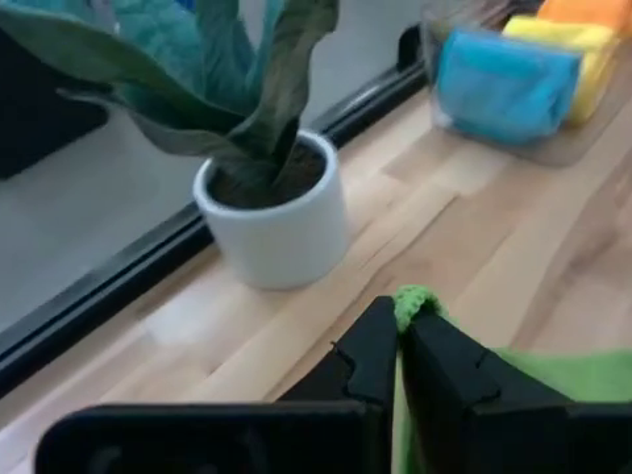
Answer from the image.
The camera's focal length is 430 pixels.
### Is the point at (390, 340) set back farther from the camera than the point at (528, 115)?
nope

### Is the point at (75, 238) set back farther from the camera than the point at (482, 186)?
yep

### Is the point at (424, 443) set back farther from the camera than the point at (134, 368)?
nope

